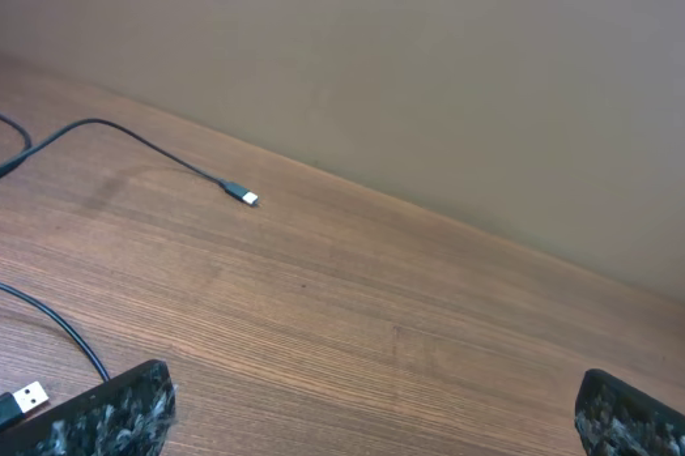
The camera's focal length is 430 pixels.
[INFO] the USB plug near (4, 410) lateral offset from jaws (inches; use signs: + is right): -7.4
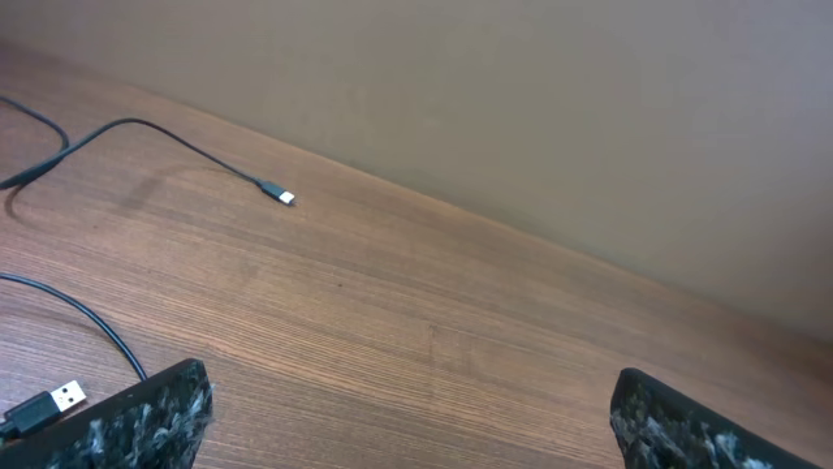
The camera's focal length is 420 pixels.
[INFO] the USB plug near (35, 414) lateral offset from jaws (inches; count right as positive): -7.5
